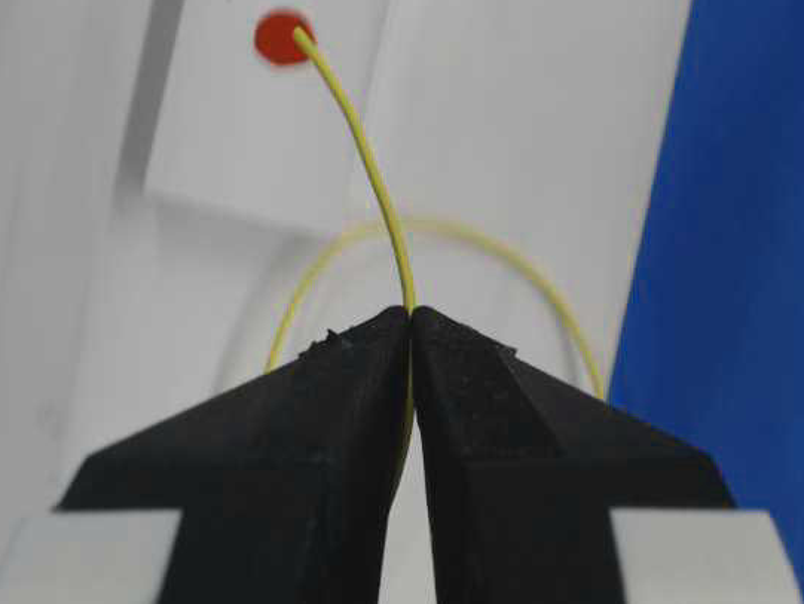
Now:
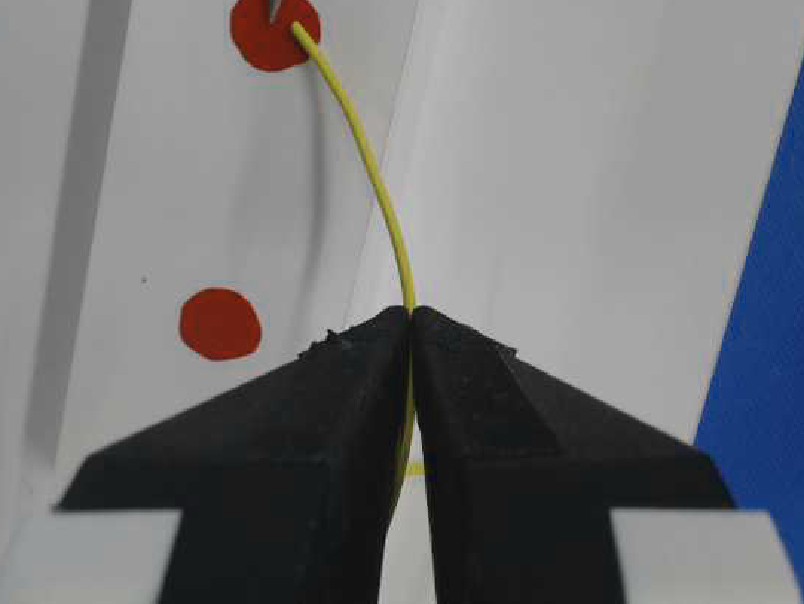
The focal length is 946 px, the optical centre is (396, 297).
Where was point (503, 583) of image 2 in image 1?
on the gripper
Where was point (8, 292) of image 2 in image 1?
[115, 56]
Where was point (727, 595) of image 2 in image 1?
on the gripper
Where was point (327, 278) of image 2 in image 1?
[356, 28]
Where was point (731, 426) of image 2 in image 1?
[665, 196]
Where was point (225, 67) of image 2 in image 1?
out of view
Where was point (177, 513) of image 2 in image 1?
on the gripper
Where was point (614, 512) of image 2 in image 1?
on the gripper
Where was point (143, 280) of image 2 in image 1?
[222, 25]
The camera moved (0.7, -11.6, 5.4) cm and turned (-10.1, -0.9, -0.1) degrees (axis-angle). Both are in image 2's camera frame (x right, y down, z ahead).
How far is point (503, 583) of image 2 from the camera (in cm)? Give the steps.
Match in image 1: it moves with the camera, so can't triangulate
Depth by eye ≈ 6.5 cm
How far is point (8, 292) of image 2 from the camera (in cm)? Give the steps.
Match in image 1: (115, 56)
Lens distortion: small
With the camera's turn undone = (115, 56) rotated by (10.1, 0.9, 0.1) degrees = (114, -131)
Disparity in y = -131 - 292 = -423 px
Pixels from centre = -131 - 297 = -428 px
Depth = (focal length × move down - pixels from centre × move ahead) / disparity = (946 × (-11.6) - (-428) × 5.4) / (-423) = (-10973.6 - (-2311.2)) / (-423) = -8662.4 / (-423) = 20.5 cm
